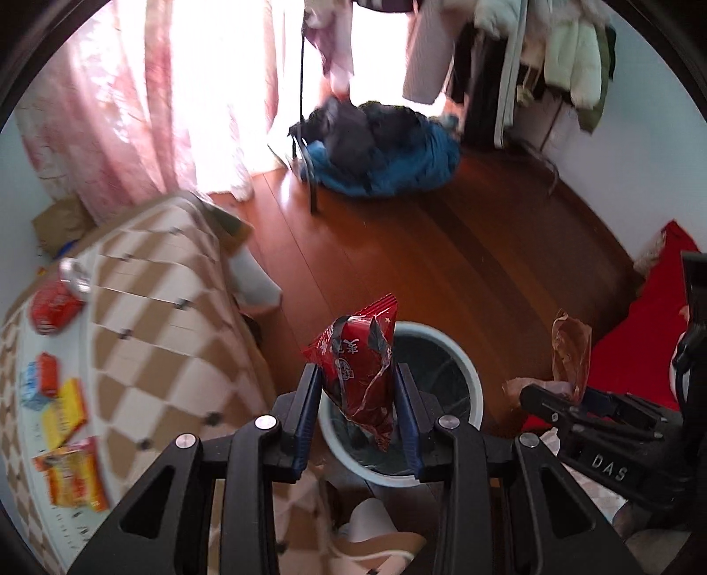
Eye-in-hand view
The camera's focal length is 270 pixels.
**Question:** please estimate depth for the point at column 314, row 449
Roughly is fine.
**Answer:** Depth: 22 inches.

**Question:** How far from the camera would you say the point at column 464, row 195 is? Roughly is fine.
**Answer:** About 41 inches from the camera.

**Question:** Compared to the point at column 311, row 513, how much farther from the lens is the point at column 501, row 238? Roughly is fine.
**Answer:** Depth difference is 29 inches.

**Question:** Compute the norm of the vector from the red wrapper near column 360, row 367 to the point at column 501, row 238. Roughly is fine.
**Answer:** approx 40 inches

